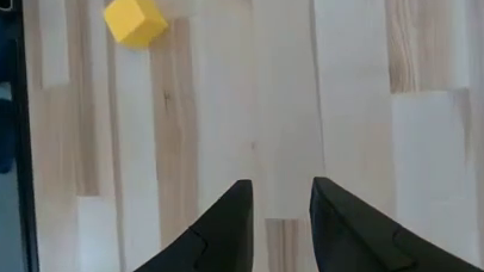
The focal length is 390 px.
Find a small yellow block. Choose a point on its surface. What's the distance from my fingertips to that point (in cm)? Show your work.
Where the fingertips would meet: pixel (281, 196), depth: about 10.9 cm
Small yellow block: pixel (135, 19), depth: about 27.8 cm
Forward = object depth - fingertip depth = 27.8 - 10.9 = 16.9 cm
Right of the fingertips: about -8.9 cm
Down from the fingertips: about -9.8 cm
Total distance = sqrt(forward^2 + right^2 + down^2) = sqrt(16.9^2 + (-8.9)^2 + (-9.8)^2) = 21.5 cm
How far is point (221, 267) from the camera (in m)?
0.062
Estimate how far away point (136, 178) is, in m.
0.315
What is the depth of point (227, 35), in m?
0.282
